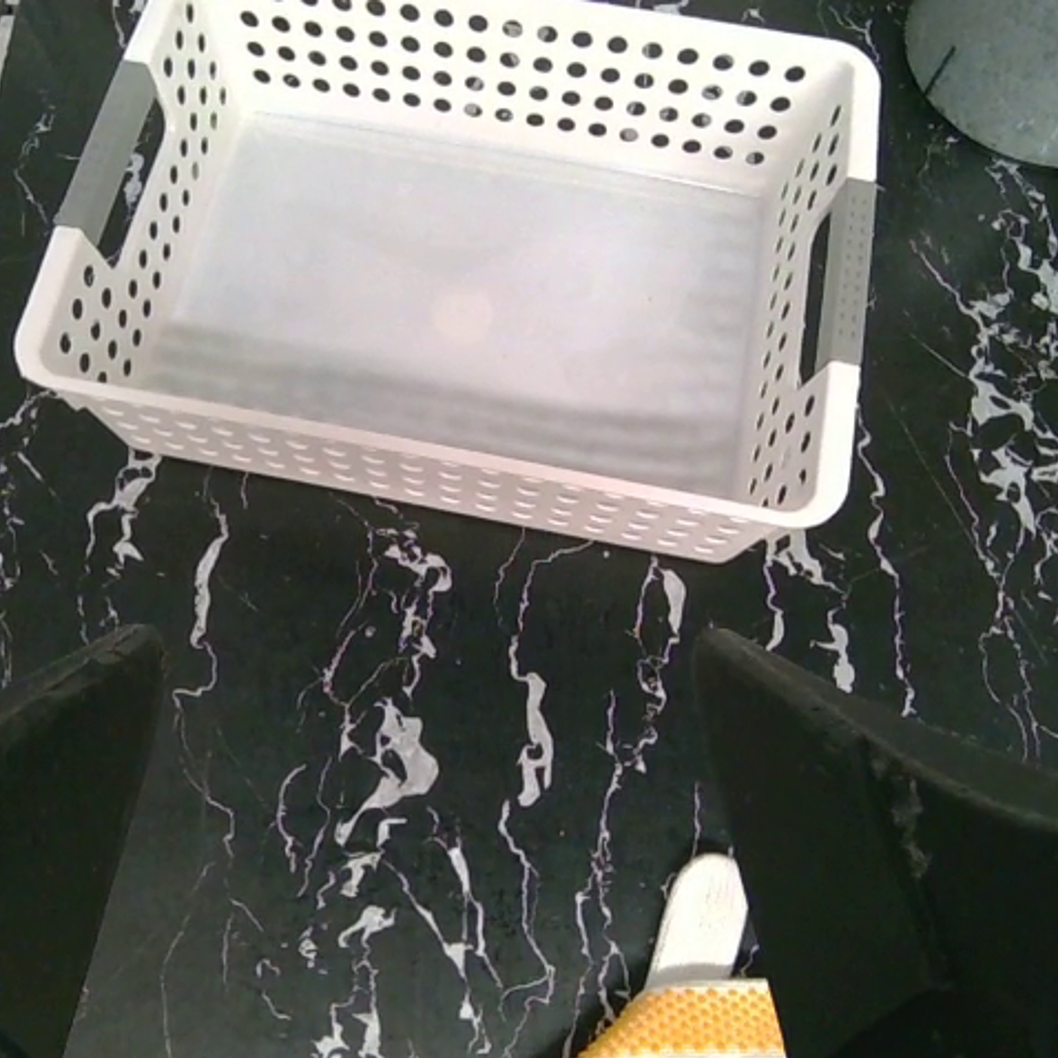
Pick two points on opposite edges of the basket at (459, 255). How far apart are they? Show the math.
True size ≈ 29.8 cm
Edges: (75, 175), (861, 318)
Apparent size = sqrt((861 - 75)^2 + (318 - 175)^2) = 799 px
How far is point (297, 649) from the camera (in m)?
0.362
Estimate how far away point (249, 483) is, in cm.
38.3
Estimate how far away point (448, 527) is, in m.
0.376
